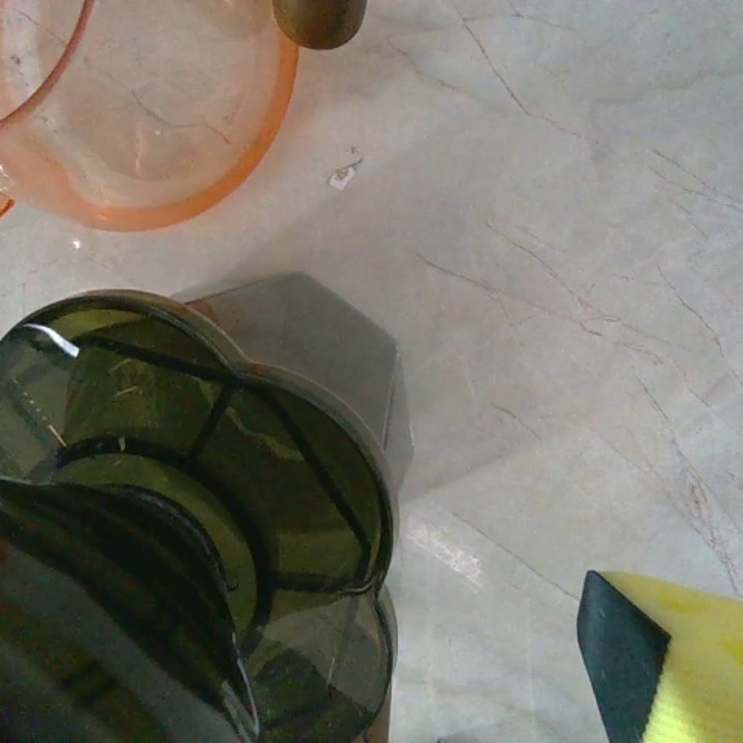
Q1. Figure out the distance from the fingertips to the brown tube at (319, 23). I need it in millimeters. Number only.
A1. 120

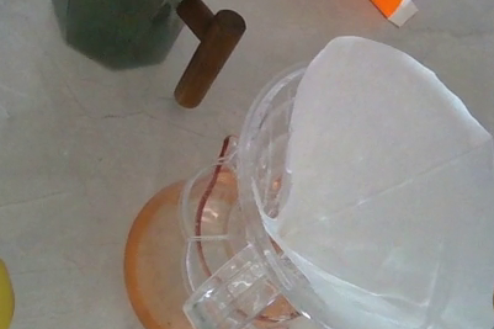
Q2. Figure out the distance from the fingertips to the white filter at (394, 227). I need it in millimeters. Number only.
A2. 116

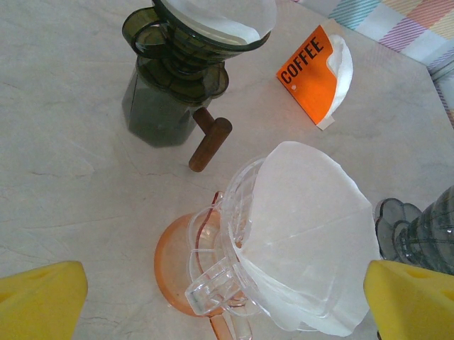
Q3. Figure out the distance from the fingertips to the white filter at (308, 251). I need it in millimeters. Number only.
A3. 109

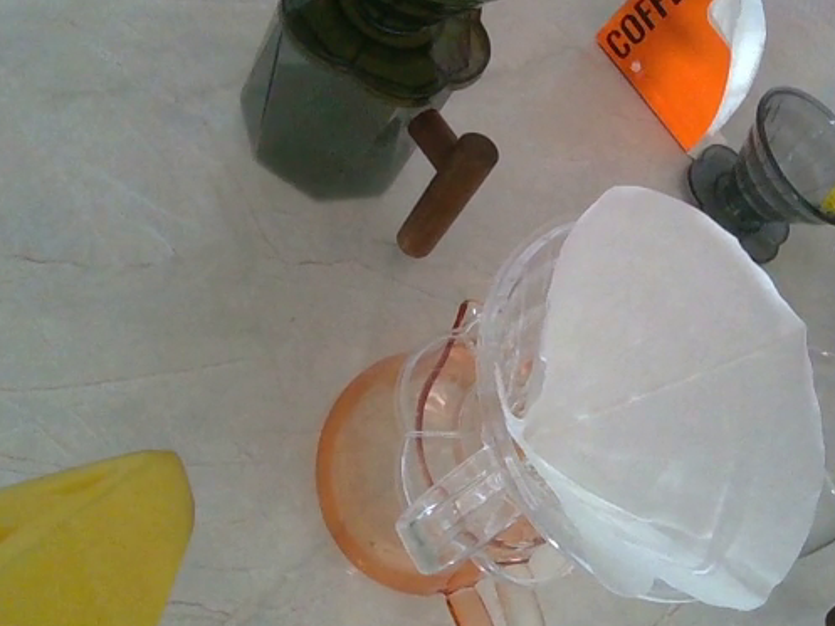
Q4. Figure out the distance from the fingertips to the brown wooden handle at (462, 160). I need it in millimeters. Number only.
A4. 201

